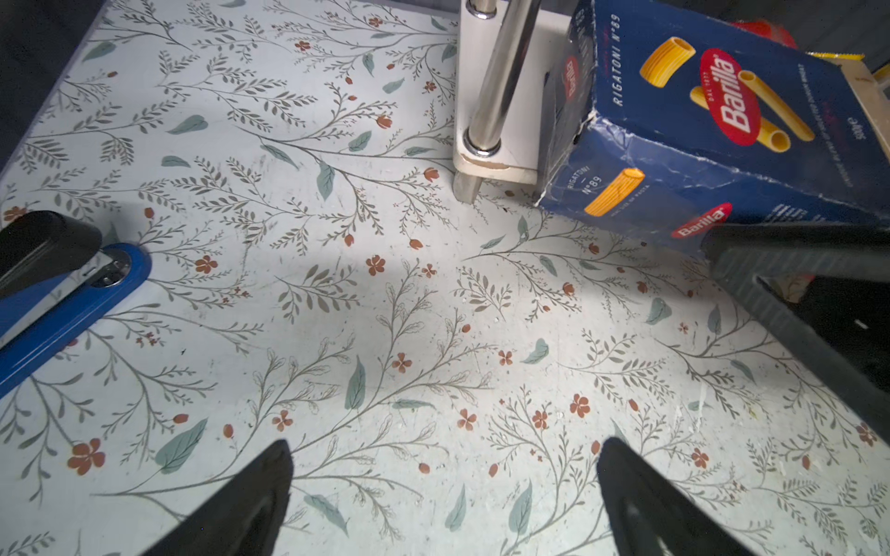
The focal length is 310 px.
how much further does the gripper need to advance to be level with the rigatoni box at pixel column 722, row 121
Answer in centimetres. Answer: 14.5 centimetres
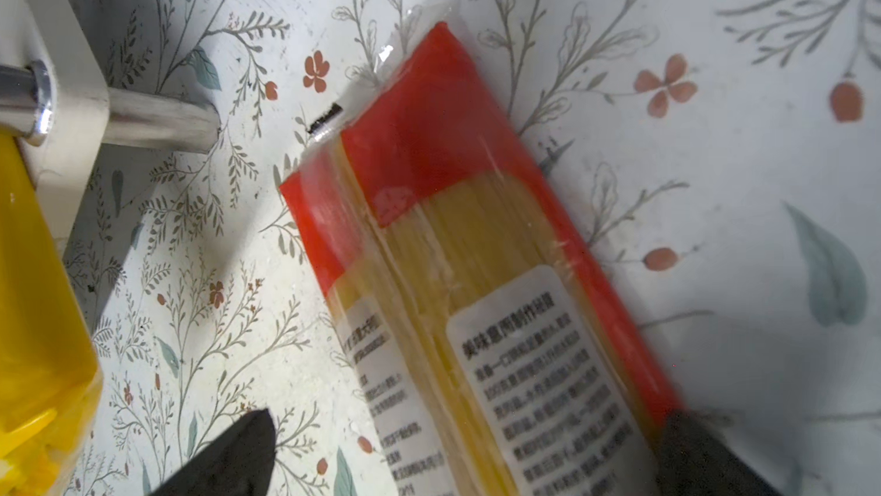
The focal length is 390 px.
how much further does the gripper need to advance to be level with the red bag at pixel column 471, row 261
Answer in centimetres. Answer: 2.2 centimetres
